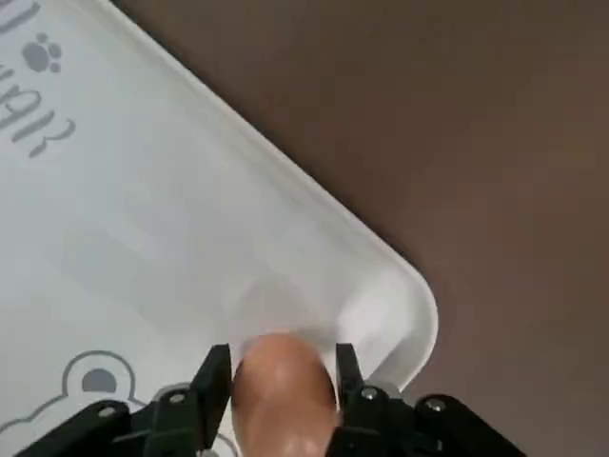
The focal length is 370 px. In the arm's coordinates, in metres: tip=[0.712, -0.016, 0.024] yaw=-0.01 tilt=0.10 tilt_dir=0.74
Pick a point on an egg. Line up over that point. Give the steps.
Egg: at (284, 400)
Spot straight below the gripper: (285, 359)
Gap right in the picture ≈ -0.001 m
Gap up in the picture ≈ -0.004 m
Picture right, in the arm's axes = (cos(yaw), sin(yaw)) = (cos(-0.01), sin(-0.01)) = (1.000, -0.010)
Picture up, in the arm's axes = (-sin(yaw), cos(yaw)) = (0.010, 1.000)
Move = gap right * picture right + gap up * picture up = -0.001 * (1.000, -0.010) + (-0.004) * (0.010, 1.000) = (-0.001, -0.004) m
Goal = tip + move = (0.712, -0.016) + (-0.001, -0.004) = (0.711, -0.020) m
Distance to move = sqrt((-0.001)^2 + (-0.004)^2) = 0.004 m
Lined up already (within 0.02 m)? 0.004 < 0.02, so yes
